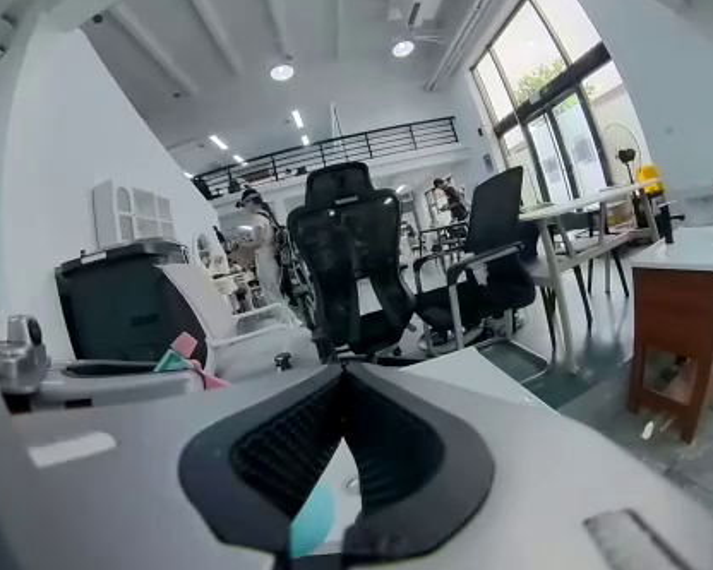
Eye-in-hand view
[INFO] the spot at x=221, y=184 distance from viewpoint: 5871 millimetres
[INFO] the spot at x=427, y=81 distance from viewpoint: 4935 millimetres
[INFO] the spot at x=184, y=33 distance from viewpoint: 3143 millimetres
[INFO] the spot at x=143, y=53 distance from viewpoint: 3088 millimetres
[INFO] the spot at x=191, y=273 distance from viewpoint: 1035 millimetres
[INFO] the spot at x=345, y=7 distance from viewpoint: 3220 millimetres
